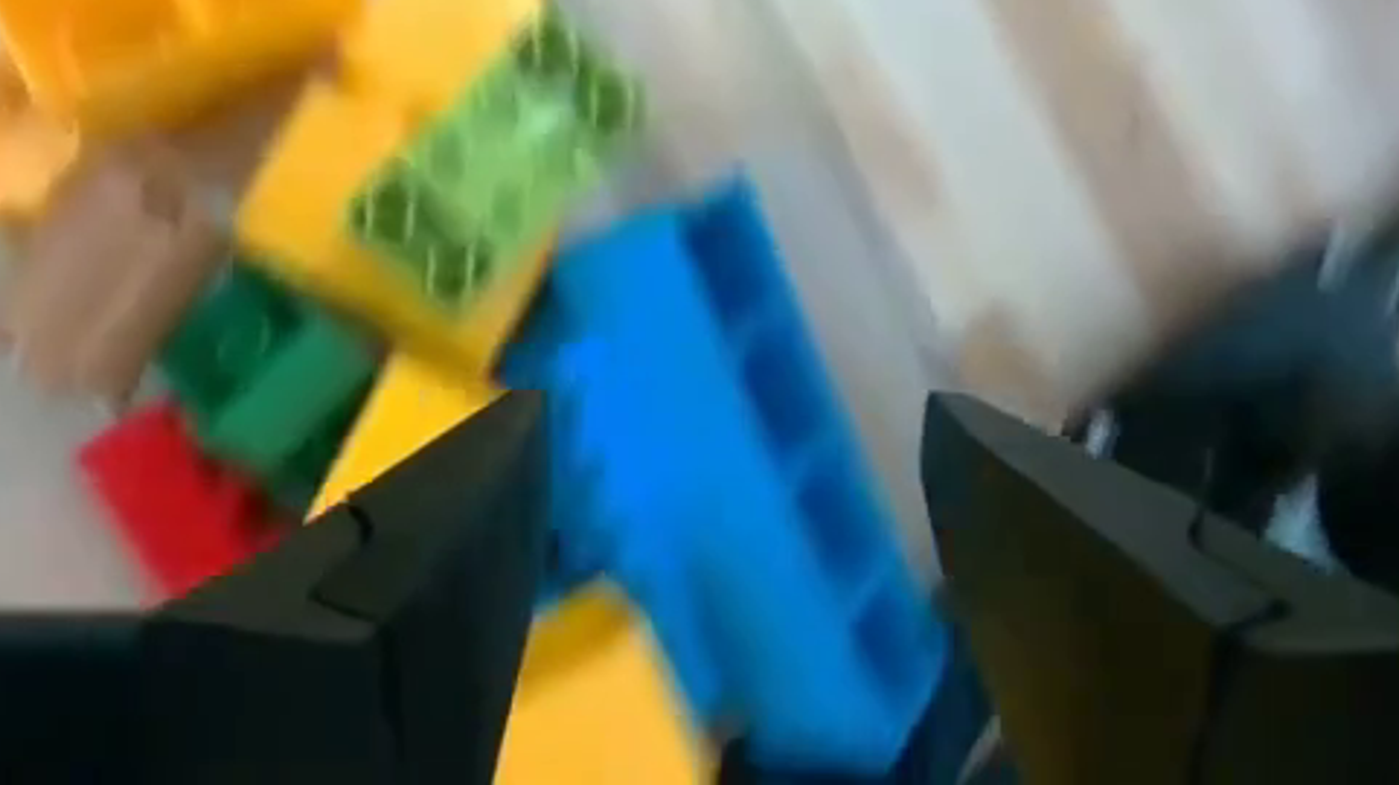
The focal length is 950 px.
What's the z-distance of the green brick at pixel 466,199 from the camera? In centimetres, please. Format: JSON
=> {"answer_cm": 19.2}
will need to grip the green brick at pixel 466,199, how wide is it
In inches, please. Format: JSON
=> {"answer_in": 1.2}
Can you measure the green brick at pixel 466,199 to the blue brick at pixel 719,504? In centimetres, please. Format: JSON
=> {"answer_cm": 8.4}
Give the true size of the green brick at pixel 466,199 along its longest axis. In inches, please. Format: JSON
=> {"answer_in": 2.4}
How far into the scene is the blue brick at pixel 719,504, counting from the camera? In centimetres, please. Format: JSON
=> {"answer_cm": 20.2}
